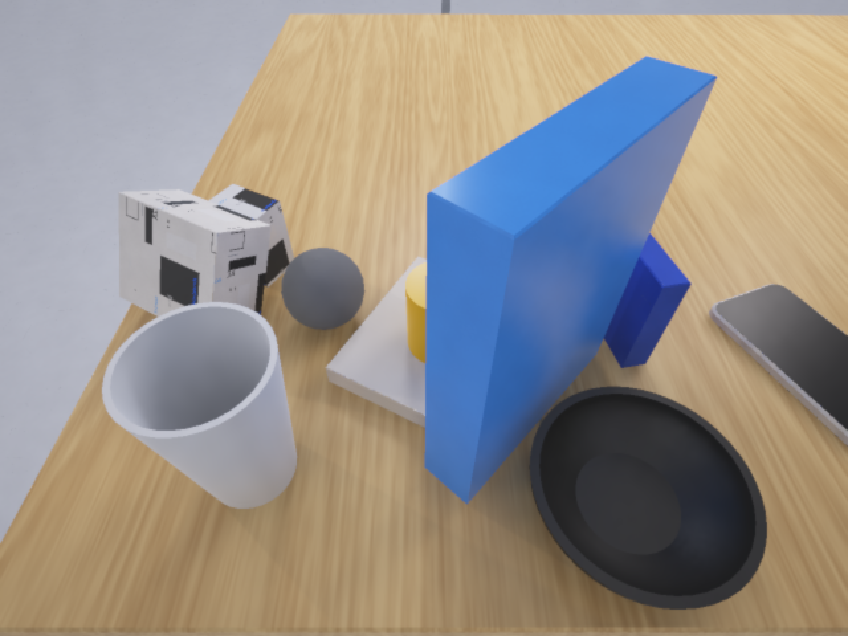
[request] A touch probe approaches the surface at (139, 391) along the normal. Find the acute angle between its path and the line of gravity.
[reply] 84°
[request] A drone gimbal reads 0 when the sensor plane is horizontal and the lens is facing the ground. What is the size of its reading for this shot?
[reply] 42°
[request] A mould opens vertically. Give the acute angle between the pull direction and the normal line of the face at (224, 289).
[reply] 90°
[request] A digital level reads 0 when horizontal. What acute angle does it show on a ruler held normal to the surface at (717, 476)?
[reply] 41°
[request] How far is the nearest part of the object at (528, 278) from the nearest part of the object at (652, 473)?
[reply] 0.7 centimetres
